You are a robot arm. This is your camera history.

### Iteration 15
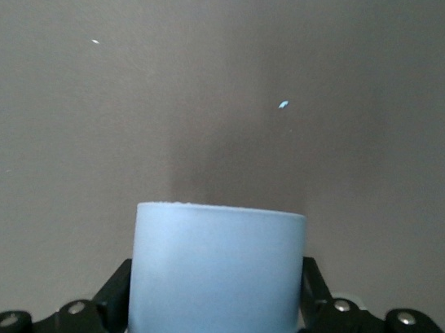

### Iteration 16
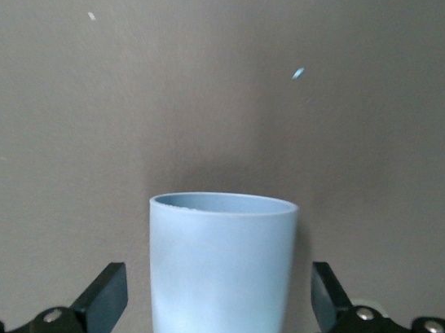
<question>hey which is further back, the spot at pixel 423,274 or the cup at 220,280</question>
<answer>the spot at pixel 423,274</answer>
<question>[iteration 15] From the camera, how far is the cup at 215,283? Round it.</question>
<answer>10 cm</answer>
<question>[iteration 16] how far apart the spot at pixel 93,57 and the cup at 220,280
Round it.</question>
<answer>17 cm</answer>
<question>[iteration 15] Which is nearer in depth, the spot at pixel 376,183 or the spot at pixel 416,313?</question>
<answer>the spot at pixel 416,313</answer>
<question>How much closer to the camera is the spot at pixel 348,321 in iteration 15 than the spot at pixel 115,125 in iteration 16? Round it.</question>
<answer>12 cm</answer>
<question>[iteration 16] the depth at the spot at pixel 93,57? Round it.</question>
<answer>22 cm</answer>
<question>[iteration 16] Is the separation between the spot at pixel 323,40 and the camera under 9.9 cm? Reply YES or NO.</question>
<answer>NO</answer>
